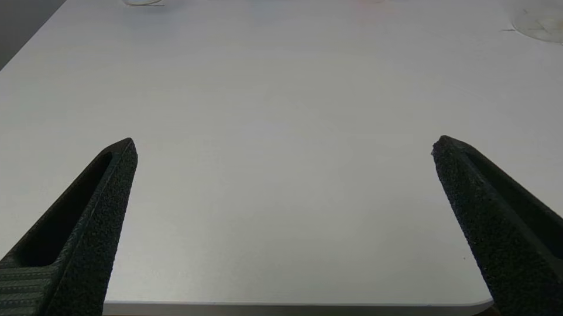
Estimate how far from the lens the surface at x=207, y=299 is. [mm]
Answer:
215
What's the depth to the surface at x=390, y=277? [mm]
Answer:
230
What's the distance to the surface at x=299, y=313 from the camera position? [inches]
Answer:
8.6
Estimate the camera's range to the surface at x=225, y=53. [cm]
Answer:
41.5
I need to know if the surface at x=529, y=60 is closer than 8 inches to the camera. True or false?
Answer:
False
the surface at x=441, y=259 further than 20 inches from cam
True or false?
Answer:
False
